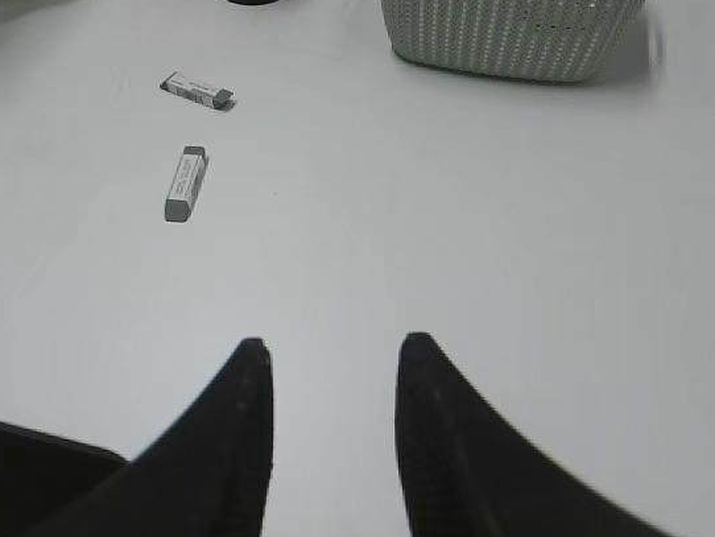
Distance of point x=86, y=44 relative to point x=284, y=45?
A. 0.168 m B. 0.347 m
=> A
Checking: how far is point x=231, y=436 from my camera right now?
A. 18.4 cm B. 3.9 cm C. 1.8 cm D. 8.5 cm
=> D
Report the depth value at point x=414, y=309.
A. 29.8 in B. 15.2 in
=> B
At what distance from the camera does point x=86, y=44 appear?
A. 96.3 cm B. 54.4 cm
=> B
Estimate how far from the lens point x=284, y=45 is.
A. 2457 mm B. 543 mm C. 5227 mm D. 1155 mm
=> B
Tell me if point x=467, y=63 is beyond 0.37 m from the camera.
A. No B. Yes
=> B
